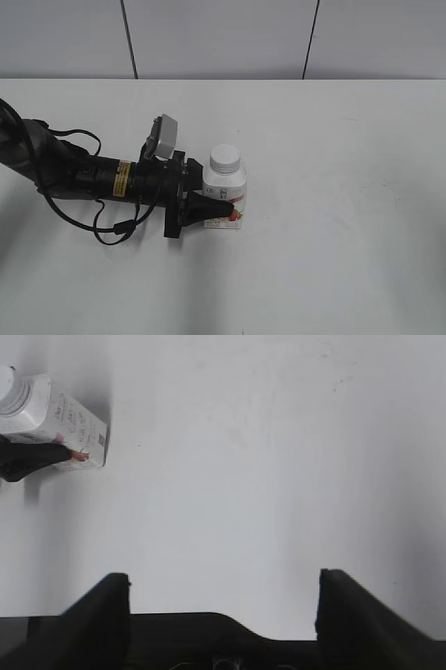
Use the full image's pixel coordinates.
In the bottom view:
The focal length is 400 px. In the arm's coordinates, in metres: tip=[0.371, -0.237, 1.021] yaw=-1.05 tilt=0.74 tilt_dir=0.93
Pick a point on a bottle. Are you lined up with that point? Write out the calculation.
Bottle: at (63, 417)
Where the gripper would land if lowered straight down: (314, 609)
Offset right in the image ≈ -0.207 m
Offset up in the image ≈ 0.173 m
Image right, in the arm's axes = (cos(yaw), sin(yaw)) = (cos(-1.05), sin(-1.05)) = (0.498, -0.867)
Image up, in the arm's axes = (-sin(yaw), cos(yaw)) = (0.867, 0.498)
Move = offset right × image right + offset up × image up = -0.207 × (0.498, -0.867) + 0.173 × (0.867, 0.498) = (0.047, 0.266) m
Goal = tip + move = (0.371, -0.237) + (0.047, 0.266) = (0.418, 0.029) m
Distance to move = √(0.047² + 0.266²) = 0.270 m
Lined up (within 0.02 m)? 0.270 ≥ 0.02, so no
